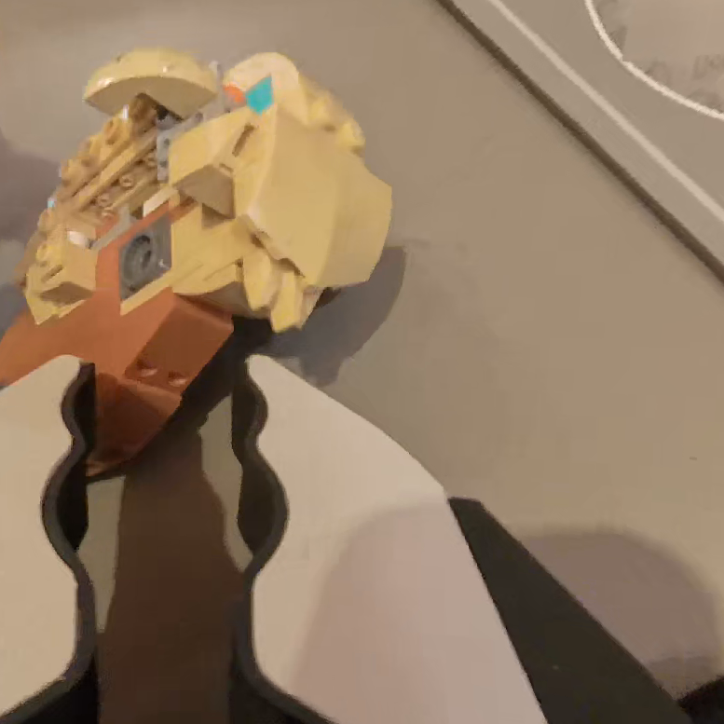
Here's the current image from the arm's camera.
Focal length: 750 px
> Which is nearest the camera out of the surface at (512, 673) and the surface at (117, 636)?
The surface at (512, 673) is the nearer one.
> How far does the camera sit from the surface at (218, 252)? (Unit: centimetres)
13.1 centimetres or so.
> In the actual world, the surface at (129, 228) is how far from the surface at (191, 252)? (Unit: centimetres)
About 2.2 centimetres.
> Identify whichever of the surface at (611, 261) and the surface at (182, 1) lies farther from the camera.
The farther one is the surface at (182, 1).
